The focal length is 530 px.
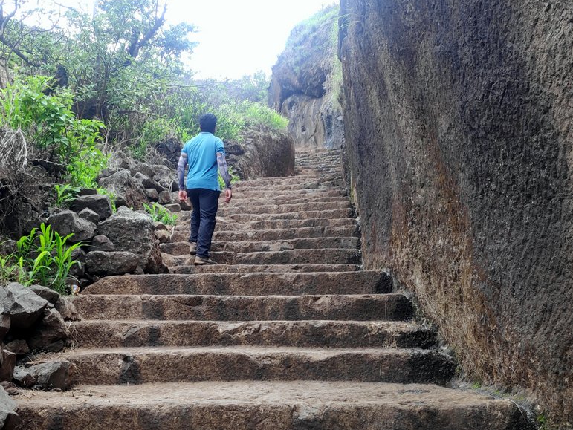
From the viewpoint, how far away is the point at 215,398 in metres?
2.75

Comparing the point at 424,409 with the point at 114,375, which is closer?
the point at 424,409

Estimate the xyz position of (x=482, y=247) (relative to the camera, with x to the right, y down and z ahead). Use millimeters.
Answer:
(1043, 176, 2918)

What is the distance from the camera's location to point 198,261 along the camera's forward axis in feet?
17.3

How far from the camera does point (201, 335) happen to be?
3.59 metres

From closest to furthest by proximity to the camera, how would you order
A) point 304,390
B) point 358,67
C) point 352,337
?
1. point 304,390
2. point 352,337
3. point 358,67

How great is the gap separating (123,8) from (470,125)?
27.3ft

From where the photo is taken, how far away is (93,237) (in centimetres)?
478

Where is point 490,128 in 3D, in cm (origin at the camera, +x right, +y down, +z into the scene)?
(100, -42, 271)

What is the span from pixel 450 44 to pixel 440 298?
5.17ft

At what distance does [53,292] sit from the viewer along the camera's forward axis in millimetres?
3624

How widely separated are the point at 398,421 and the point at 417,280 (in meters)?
1.48

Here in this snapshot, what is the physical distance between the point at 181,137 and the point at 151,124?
725 millimetres

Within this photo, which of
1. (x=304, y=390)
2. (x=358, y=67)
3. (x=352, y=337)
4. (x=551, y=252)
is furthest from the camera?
(x=358, y=67)

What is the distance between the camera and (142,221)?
4.86 metres

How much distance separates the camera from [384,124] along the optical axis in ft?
14.5

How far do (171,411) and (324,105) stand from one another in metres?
16.5

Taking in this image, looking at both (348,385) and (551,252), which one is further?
(348,385)

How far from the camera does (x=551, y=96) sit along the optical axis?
229 cm

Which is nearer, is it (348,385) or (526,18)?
(526,18)

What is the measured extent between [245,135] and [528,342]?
394 inches

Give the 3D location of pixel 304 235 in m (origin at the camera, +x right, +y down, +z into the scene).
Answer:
(0.20, 0.24, 6.10)

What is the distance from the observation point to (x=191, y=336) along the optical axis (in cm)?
358
